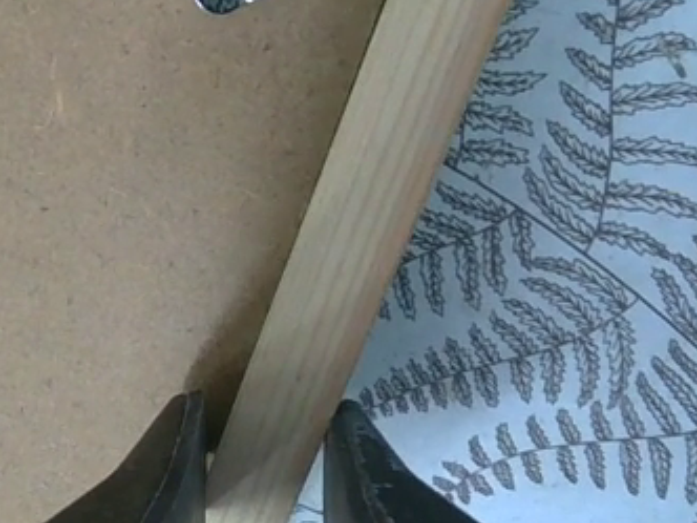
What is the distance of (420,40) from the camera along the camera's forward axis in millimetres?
122

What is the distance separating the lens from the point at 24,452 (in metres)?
0.15

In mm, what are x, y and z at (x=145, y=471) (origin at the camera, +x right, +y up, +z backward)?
(-24, -25, -105)

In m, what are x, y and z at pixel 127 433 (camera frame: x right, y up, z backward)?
(-0.038, -0.029, -0.150)

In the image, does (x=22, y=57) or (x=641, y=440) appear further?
(x=641, y=440)

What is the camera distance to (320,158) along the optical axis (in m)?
0.13

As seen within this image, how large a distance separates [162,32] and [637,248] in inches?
3.14

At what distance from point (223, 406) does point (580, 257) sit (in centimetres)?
6.2

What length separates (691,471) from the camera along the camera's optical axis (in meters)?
0.16

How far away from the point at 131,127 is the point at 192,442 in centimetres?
4.8

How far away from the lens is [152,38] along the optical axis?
0.427ft

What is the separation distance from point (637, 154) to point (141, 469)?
0.287ft

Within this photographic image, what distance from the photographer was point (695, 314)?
0.15 m

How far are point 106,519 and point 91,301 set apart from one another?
0.06 meters

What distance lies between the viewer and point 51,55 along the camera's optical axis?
0.13m

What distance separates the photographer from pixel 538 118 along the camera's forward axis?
0.465ft

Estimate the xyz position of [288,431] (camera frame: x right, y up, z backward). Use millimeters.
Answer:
(-10, -26, -138)

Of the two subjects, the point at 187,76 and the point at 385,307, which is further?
the point at 385,307

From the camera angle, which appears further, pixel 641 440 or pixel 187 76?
pixel 641 440

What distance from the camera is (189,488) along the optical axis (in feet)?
0.35

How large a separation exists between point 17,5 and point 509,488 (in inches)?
4.41
